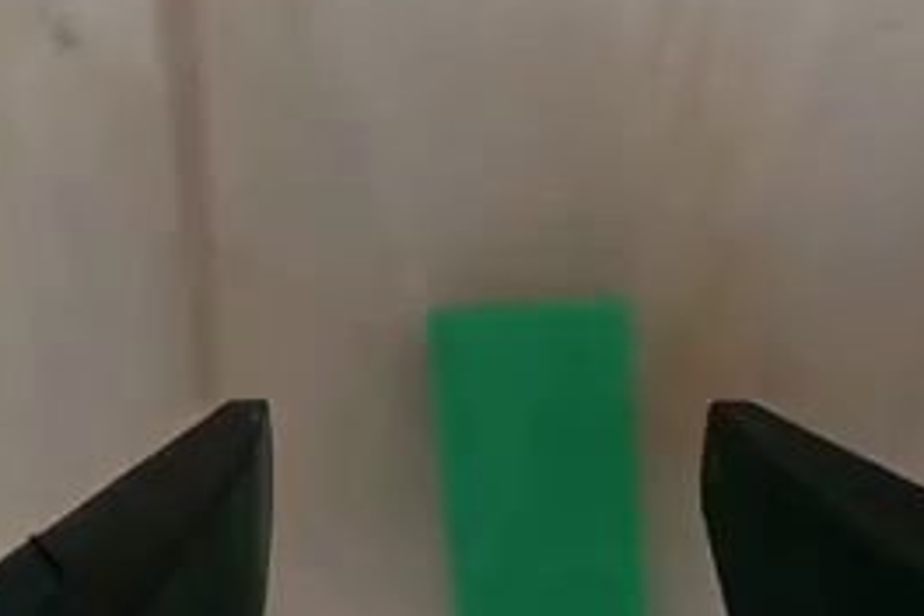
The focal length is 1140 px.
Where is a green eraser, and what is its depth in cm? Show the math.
Pixel: (537, 355)
Endpoints: (450, 528), (639, 517)
Size in the image = sqrt((639 - 450)^2 + (528 - 517)^2) = 189 px
Real size ≈ 1.9 cm
Distance from the camera = focal length * real size / size in the image = 1140 * 1.9 / 189 = 11.5 cm
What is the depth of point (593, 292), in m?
0.12
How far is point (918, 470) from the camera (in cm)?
11.5
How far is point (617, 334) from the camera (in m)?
0.11
